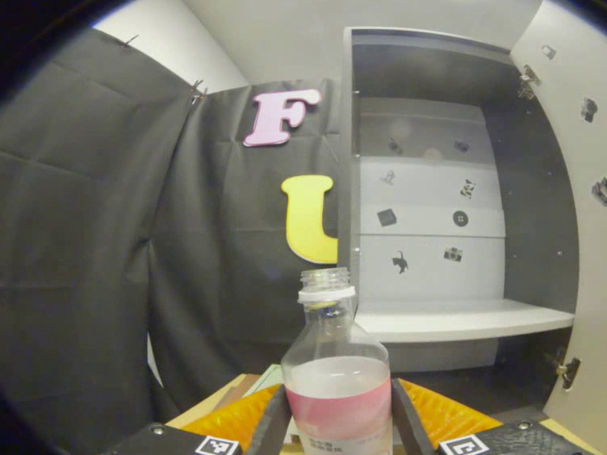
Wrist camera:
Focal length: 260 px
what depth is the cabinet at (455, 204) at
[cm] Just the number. 56.2
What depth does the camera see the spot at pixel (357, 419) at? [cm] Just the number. 9.3
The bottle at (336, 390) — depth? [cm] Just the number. 9.8
